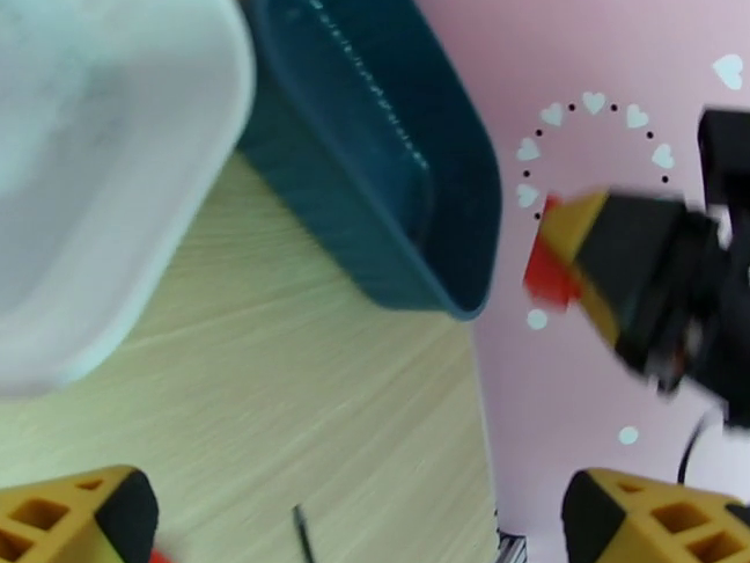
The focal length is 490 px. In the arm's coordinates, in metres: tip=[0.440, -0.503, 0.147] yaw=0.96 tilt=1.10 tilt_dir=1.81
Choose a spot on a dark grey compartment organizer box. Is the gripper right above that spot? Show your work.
Dark grey compartment organizer box: at (366, 134)
Spot straight below the gripper: (100, 433)
Gap right in the image: about 0.165 m
Gap up in the image: about 0.196 m
Image right, in the arm's axes = (cos(yaw), sin(yaw)) = (cos(0.96), sin(0.96)) = (0.574, 0.819)
Image up, in the arm's axes = (-sin(yaw), cos(yaw)) = (-0.819, 0.574)
Move = gap right * image right + gap up * image up = 0.165 * (0.574, 0.819) + 0.196 * (-0.819, 0.574) = (-0.066, 0.248) m
Goal = tip + move = (0.440, -0.503) + (-0.066, 0.248) = (0.374, -0.255) m
Distance to move = sqrt((-0.066)^2 + 0.248^2) = 0.257 m
Lined up (within 0.02 m)? 0.257 >= 0.02, so no
